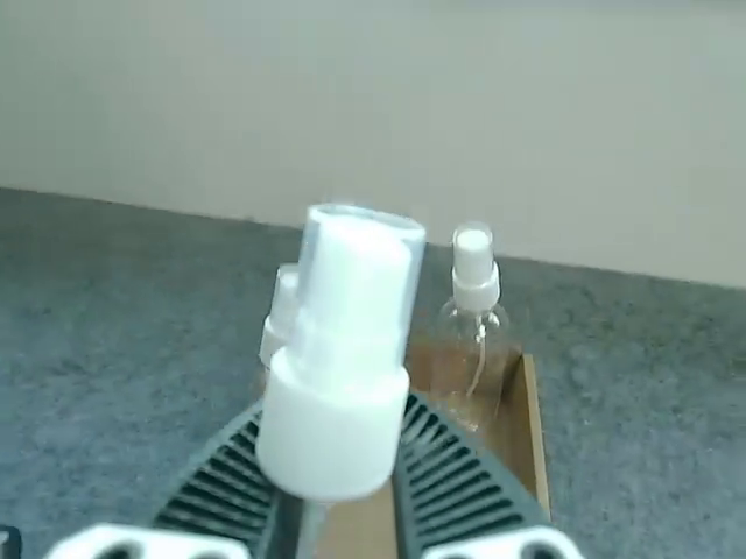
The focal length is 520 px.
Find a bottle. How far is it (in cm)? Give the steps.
Location: (472, 349)
Edge pixels: (438, 320), (510, 334)
Apparent span = √((510 - 438)² + (334 - 320)²) = 73 px
Actual span ≈ 3.9 cm
Depth = focal length × actual span / apparent span = 520 × 3.9 / 73 = 27.8 cm
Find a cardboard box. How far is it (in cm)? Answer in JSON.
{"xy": [361, 530], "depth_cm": 28.2}
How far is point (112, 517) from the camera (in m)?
0.29
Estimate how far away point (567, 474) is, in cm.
30.7
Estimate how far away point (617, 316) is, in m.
0.41
